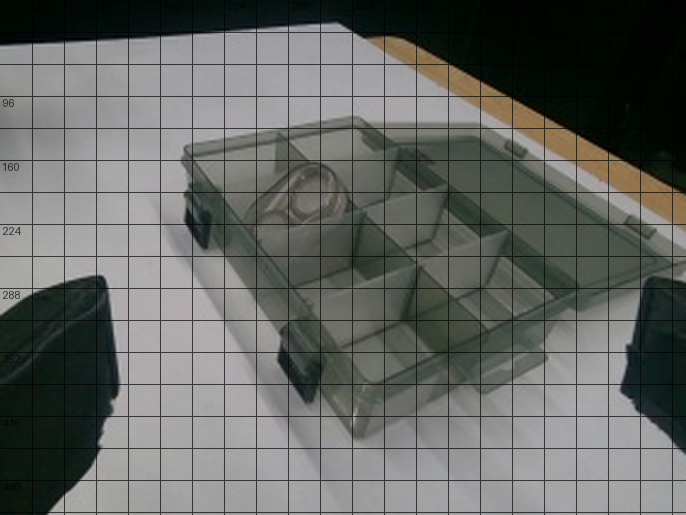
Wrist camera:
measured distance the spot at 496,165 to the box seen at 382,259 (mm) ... 185
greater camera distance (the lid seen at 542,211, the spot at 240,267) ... lid seen at 542,211
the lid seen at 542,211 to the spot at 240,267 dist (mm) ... 222
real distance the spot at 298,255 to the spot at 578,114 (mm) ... 1385
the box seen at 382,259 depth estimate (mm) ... 280
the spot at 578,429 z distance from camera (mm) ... 248
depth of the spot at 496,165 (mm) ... 418
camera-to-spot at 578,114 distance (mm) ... 1433
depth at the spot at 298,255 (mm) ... 276
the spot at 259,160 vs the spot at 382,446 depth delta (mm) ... 117
